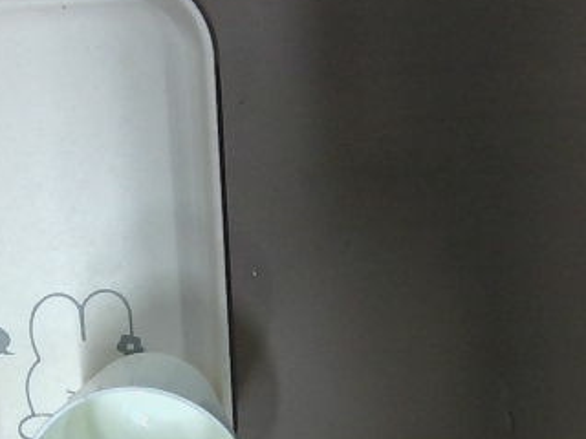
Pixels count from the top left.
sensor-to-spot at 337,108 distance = 338 millimetres
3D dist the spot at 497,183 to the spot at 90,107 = 161 millimetres
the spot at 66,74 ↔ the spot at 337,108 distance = 105 millimetres
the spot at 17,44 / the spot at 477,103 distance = 177 millimetres
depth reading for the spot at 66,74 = 322 millimetres
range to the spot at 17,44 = 319 millimetres
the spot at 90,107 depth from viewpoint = 325 millimetres
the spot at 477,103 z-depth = 343 millimetres
